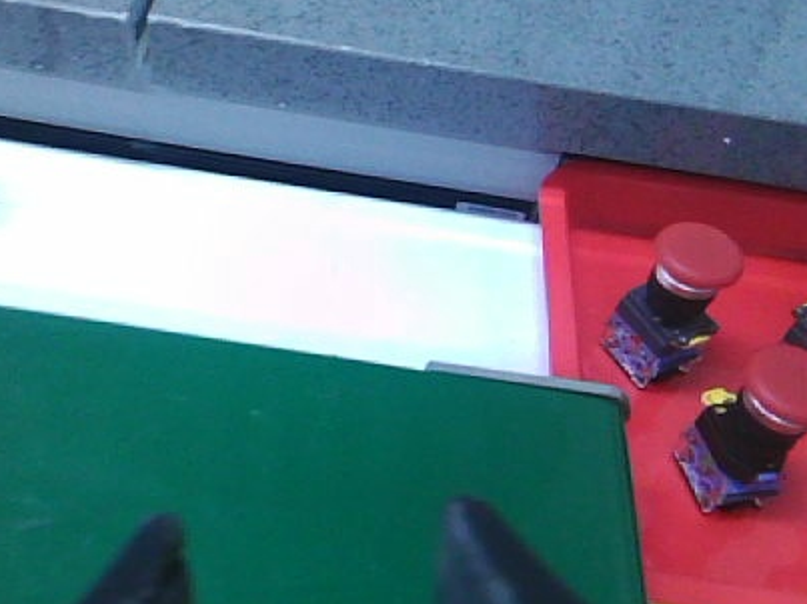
Measuring x from the photo's centre, increasing to the left, is the red tray at x=783, y=561's horizontal error negative or positive? -> negative
Sweeping your eyes across from the left edge, would the red tray at x=783, y=561 be seen before or after the midpoint? -> after
Going by the picture, should the red button at x=699, y=257 be shifted right or left to make it more off-centre? -> right
Reading the photo left to right like a line of English text, do you come to the red button at x=699, y=257 before or after the photo's centre? -> after
